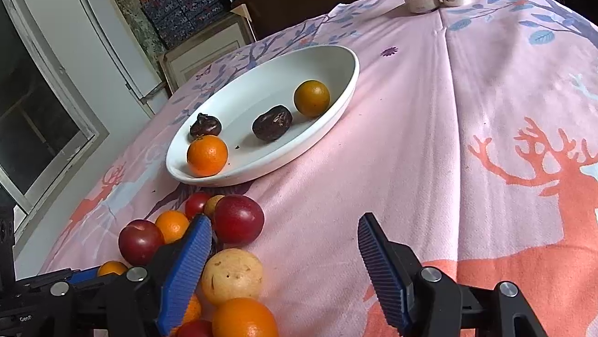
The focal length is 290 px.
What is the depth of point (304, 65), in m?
0.39
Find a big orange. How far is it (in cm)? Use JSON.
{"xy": [243, 328], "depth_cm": 12.1}
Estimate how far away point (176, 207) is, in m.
0.30
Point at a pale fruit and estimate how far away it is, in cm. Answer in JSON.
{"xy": [233, 274], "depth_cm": 15.6}
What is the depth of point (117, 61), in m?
1.37
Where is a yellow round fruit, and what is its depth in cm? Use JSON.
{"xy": [313, 94], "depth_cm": 27.5}
